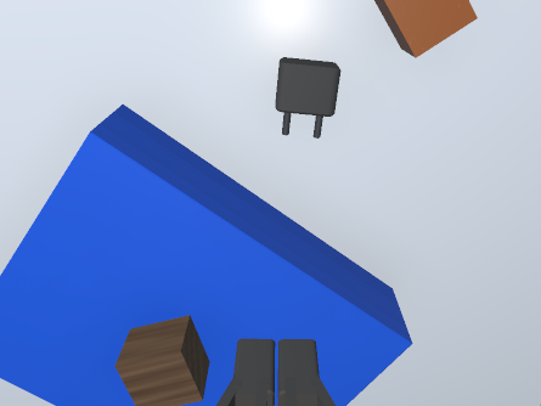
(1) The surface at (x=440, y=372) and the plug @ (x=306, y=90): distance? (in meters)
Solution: Roughly 0.250 m in a straight line.
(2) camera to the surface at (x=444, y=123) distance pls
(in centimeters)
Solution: Somewhere near 31.9 cm.
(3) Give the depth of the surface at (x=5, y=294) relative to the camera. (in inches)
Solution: Maybe 11.8 in.
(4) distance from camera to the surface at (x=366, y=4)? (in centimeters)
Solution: Roughly 29.2 cm from the viewpoint.
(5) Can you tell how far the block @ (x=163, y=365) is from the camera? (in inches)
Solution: Its depth is about 11.0 in.
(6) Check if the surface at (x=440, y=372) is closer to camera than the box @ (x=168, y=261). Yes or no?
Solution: No.
